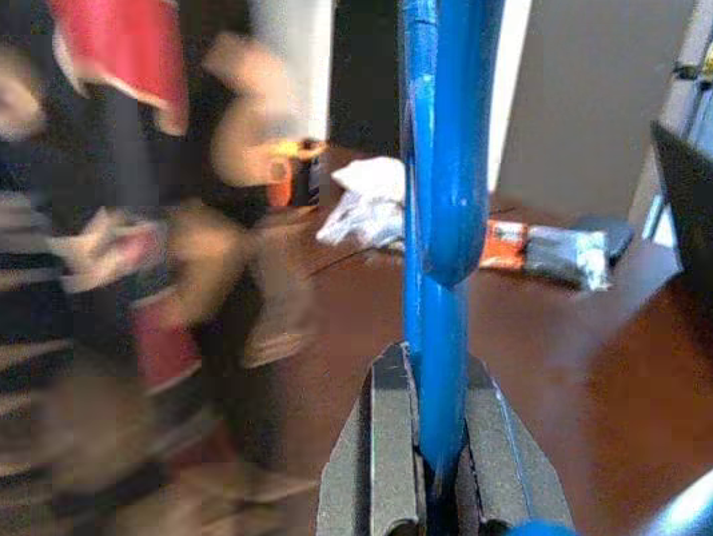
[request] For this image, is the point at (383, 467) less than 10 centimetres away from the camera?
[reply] Yes
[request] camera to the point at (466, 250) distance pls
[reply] About 6.6 centimetres
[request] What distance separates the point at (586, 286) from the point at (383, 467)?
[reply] About 58.6 centimetres
